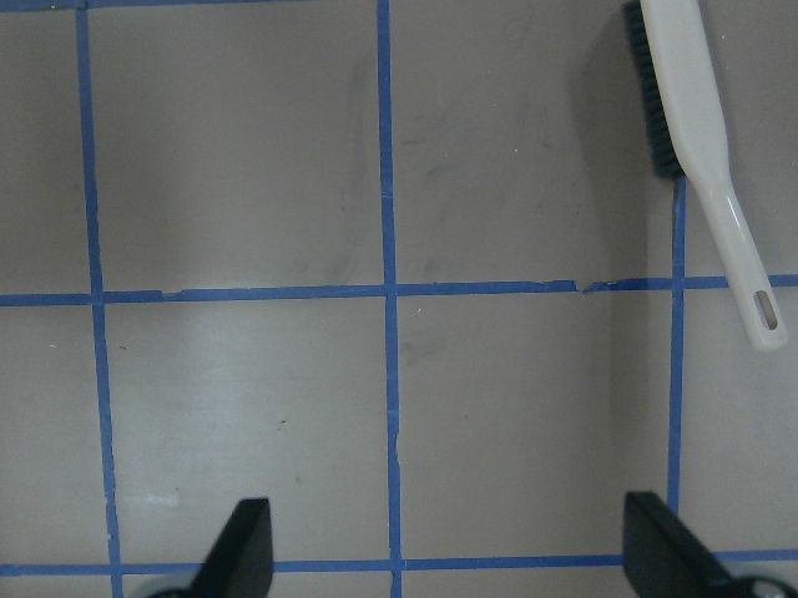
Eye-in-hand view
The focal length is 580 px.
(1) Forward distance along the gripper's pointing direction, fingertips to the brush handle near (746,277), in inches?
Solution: 9.6 in.
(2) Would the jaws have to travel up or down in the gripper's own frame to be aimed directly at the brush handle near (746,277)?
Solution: Up.
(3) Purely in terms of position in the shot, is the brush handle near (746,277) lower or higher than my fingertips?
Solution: Higher.
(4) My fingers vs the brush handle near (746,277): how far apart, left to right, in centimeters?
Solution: Right by 22.6 cm.
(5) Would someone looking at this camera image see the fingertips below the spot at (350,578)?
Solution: No.
